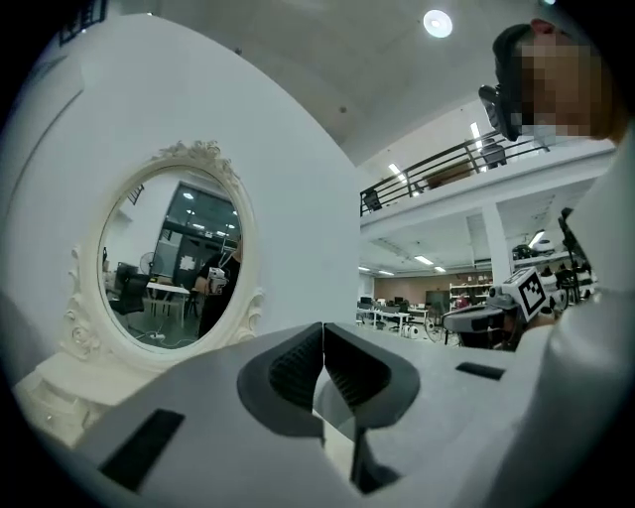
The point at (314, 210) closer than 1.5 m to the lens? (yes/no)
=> yes
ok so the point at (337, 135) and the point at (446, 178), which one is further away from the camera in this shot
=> the point at (337, 135)
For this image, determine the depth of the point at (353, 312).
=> approx. 0.75 m
